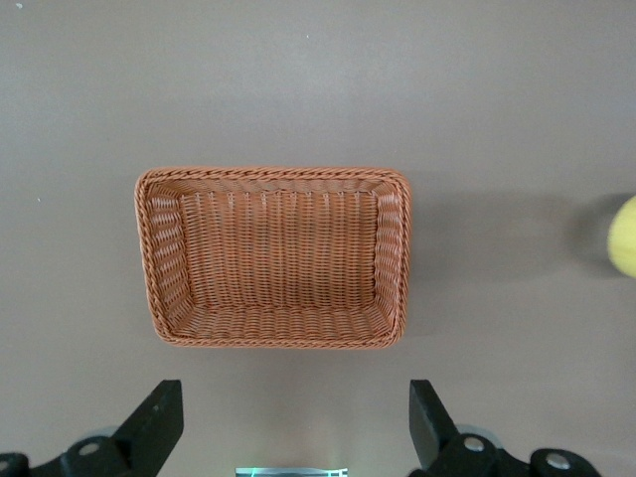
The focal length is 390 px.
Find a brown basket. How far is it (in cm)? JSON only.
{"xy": [265, 257], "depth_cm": 55.3}
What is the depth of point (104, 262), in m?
0.560
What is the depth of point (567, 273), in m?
0.554
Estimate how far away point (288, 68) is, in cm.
49.0
